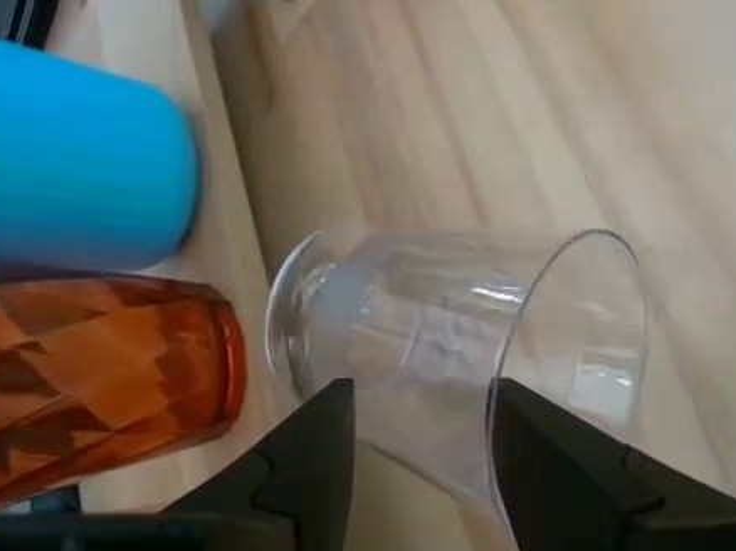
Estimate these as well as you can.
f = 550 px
1. Please state the horizontal and vertical adjustment that aligns the gripper's axis with the light-blue mug @ (52, 167). (in centimeters)
12cm left, 3cm up.
2. What's the forward offset of the light-blue mug @ (52, 167) from the fingertips along the tool axis in centimeters?
10cm.
